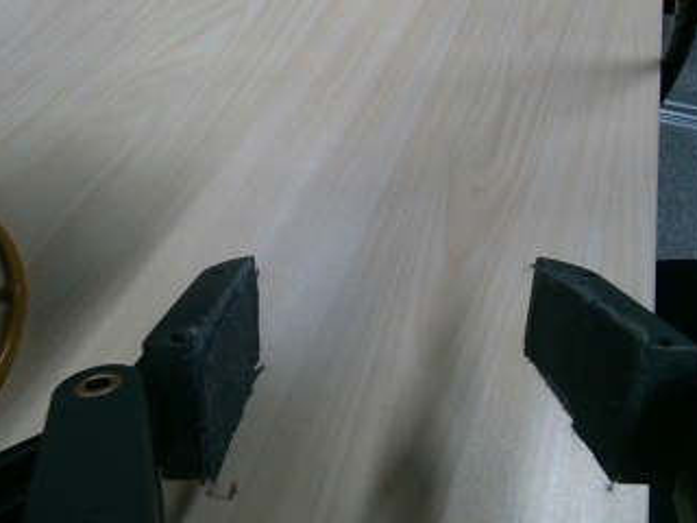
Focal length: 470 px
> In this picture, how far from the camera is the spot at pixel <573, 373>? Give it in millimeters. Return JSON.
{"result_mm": 87}
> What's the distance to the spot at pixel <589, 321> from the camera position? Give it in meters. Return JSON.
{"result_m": 0.083}
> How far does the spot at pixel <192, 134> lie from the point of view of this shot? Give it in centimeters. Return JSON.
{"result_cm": 22.2}
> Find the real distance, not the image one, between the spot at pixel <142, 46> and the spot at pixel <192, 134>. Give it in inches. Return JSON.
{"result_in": 3.4}
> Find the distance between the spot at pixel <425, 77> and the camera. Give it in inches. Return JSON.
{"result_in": 9.5}
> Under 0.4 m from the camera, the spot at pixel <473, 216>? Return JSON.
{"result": true}
